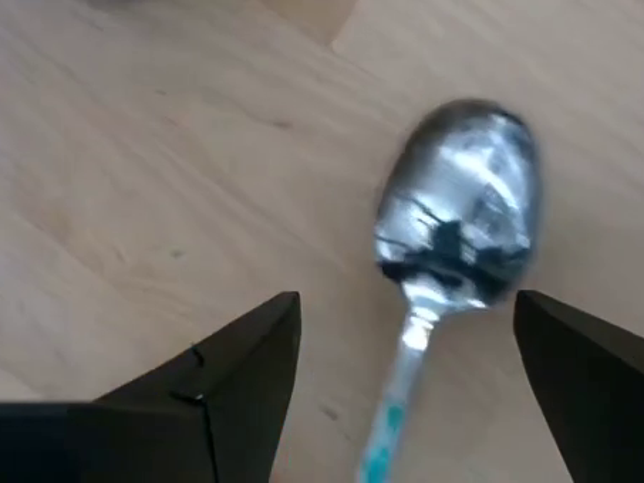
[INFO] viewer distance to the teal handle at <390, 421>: 4.8 in.
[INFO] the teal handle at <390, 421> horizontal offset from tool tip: Left by 0.1 in.
